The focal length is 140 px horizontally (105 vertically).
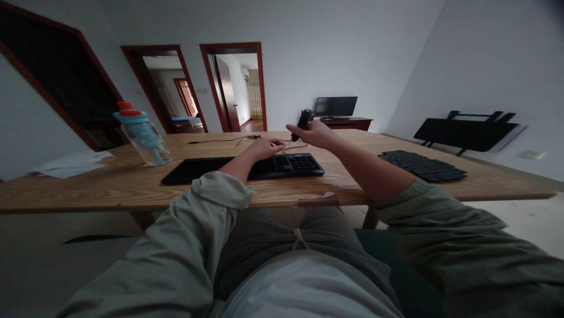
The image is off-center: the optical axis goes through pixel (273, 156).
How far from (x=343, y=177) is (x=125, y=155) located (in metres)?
0.82

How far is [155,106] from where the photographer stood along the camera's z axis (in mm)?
2600

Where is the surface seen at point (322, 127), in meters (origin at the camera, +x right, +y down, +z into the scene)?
(0.112, -0.088, 0.311)

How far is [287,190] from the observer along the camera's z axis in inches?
12.33

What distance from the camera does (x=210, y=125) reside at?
2764mm

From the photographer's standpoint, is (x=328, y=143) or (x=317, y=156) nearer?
(x=328, y=143)

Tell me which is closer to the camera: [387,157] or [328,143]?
[328,143]

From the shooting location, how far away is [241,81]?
14.787ft

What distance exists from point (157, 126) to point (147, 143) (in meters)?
2.94

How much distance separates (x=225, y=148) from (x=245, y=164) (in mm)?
342

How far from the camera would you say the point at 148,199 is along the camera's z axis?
29.3 centimetres

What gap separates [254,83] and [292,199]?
20.510 ft

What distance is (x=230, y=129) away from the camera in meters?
3.04

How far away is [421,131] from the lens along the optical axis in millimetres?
2092

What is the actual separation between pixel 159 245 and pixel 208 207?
72 mm

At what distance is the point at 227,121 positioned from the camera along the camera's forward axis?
9.268 ft

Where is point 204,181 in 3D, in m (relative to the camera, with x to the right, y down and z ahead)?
(-0.118, 0.056, 0.235)

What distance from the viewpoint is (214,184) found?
0.23m

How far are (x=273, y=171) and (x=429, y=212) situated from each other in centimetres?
28.8

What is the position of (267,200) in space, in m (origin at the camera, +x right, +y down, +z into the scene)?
(-0.013, 0.119, 0.285)
